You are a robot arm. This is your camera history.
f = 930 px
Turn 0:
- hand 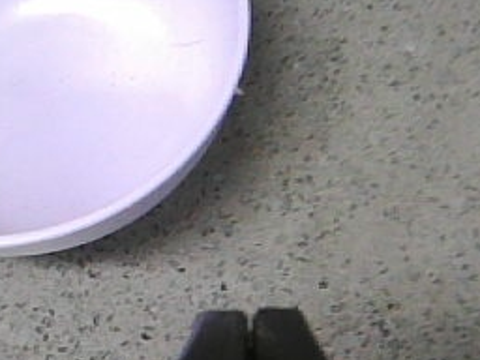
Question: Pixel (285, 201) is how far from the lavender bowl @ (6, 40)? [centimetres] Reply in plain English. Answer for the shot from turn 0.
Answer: approx 10.8 cm

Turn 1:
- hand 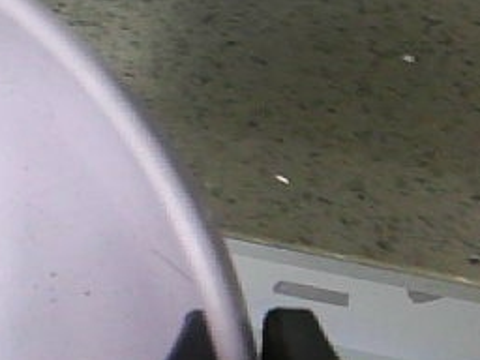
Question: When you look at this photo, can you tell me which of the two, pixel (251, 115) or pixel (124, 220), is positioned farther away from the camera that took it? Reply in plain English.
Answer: Pixel (251, 115) sits farther back.

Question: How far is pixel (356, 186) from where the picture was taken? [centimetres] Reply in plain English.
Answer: It's roughly 33.5 cm from the lens.

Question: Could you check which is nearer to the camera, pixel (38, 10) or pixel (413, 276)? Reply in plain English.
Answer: The closer one is pixel (38, 10).

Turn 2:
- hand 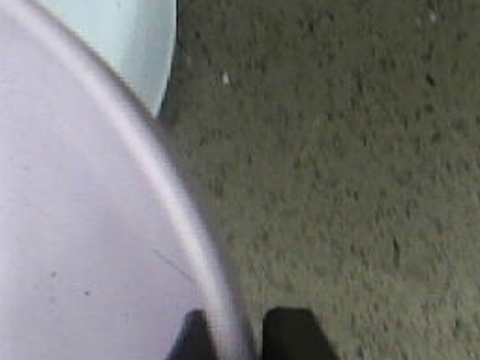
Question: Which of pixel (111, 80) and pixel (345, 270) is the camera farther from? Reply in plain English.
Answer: Pixel (345, 270) is the farther one.

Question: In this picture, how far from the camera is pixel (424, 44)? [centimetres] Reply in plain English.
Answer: The camera is 34.6 cm from pixel (424, 44).

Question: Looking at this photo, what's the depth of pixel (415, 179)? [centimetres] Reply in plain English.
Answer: Depth: 33.3 cm.

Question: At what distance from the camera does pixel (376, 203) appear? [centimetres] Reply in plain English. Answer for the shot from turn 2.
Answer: Roughly 33.2 cm.

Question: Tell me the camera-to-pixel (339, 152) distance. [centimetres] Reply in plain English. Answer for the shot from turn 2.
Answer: The depth is 33.9 cm.

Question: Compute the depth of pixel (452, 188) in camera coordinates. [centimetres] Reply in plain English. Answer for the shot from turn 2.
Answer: Roughly 33.1 cm from the viewpoint.

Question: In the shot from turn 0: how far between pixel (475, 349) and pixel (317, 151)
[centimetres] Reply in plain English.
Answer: That's roughly 7.9 cm.

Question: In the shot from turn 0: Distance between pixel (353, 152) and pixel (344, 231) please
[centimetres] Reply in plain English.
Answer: About 2.8 cm, straight-line.

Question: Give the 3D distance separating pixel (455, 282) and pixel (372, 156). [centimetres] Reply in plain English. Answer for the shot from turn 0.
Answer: It's about 4.9 cm.

